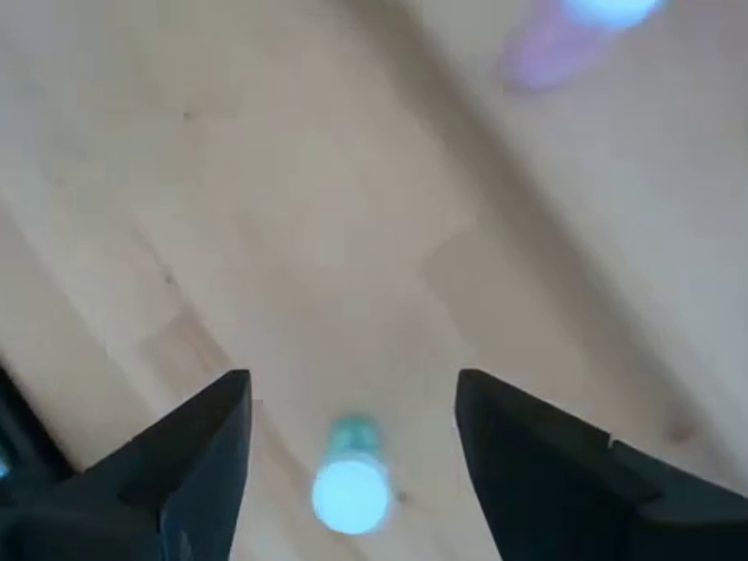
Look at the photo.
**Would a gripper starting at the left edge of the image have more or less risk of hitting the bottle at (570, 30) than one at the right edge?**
less

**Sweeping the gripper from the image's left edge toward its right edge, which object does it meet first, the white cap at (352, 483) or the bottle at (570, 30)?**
the white cap

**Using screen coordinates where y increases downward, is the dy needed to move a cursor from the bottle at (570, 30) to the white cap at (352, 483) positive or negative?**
positive

